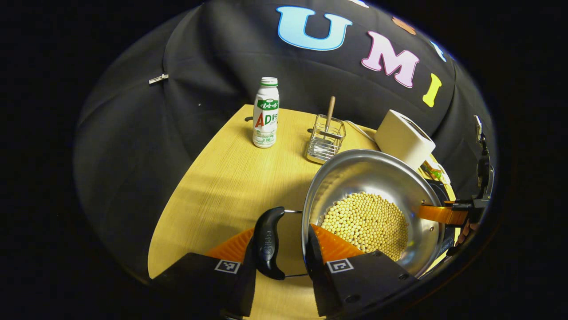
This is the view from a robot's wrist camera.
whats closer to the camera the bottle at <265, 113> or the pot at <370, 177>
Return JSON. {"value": "pot"}
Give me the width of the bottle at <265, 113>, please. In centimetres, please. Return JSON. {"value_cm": 5.5}
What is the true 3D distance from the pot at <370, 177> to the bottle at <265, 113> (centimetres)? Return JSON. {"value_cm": 25.7}
